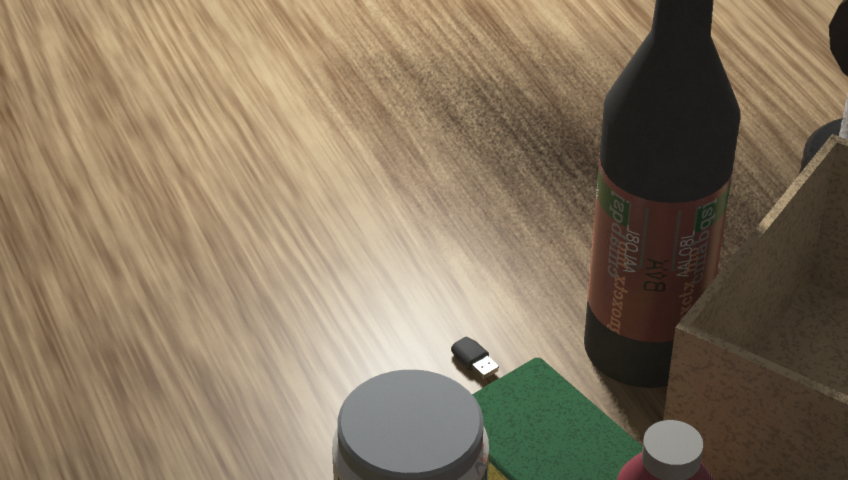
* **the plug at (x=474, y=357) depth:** 110.8cm
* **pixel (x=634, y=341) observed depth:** 108.0cm
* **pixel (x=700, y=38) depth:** 95.8cm
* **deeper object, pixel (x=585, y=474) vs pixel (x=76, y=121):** pixel (x=76, y=121)
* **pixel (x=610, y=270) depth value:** 105.6cm
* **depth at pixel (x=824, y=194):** 111.4cm
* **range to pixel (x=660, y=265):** 103.5cm
